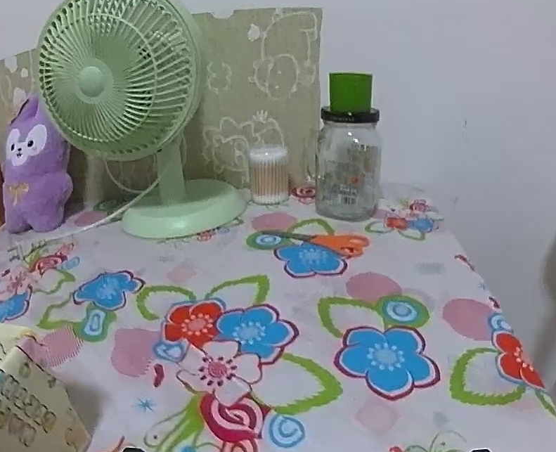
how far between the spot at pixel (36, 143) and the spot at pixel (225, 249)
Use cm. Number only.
35.8
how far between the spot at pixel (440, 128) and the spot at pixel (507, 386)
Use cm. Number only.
46.3
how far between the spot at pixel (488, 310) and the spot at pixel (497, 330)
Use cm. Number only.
3.1
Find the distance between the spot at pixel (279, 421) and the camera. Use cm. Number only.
26.0
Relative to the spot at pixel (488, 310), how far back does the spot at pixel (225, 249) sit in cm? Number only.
12.7
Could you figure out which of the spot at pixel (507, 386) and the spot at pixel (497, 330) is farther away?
spot at pixel (497, 330)
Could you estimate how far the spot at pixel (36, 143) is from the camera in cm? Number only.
58.0
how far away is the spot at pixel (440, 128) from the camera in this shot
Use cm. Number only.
63.8
